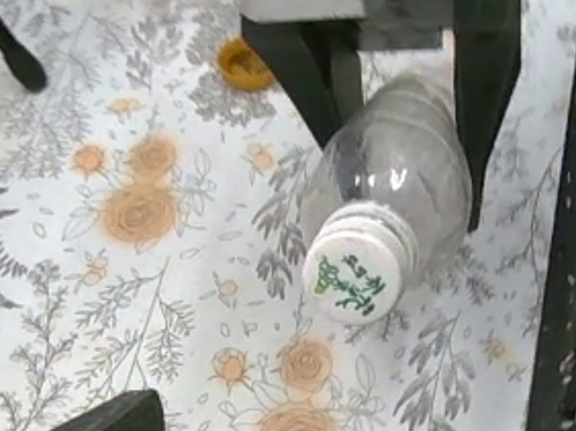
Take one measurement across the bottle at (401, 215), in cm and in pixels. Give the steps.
True size ≈ 5.6 cm
Edge pixels: (329, 143), (446, 260)
Apparent size = √((446 − 329)² + (260 − 143)²) = 165 px
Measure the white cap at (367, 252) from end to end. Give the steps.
True size ≈ 3.6 cm
Edge pixels: (325, 316), (393, 214)
Apparent size = √((393 − 325)² + (316 − 214)²) = 123 px
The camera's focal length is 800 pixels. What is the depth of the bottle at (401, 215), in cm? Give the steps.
Distance = focal length × true size ÷ apparent size = 800 × 5.6 ÷ 165 = 27.2 cm
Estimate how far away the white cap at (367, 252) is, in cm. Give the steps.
Distance = focal length × true size ÷ apparent size = 800 × 3.6 ÷ 123 = 23.4 cm
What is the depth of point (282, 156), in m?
0.480
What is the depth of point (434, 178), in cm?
26.2
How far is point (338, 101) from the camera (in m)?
0.307
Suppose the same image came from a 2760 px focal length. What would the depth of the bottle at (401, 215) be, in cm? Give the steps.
Distance = focal length × true size ÷ apparent size = 2760 × 5.6 ÷ 165 = 93.7 cm
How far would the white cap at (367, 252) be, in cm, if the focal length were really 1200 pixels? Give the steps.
Distance = focal length × true size ÷ apparent size = 1200 × 3.6 ÷ 123 = 35.1 cm
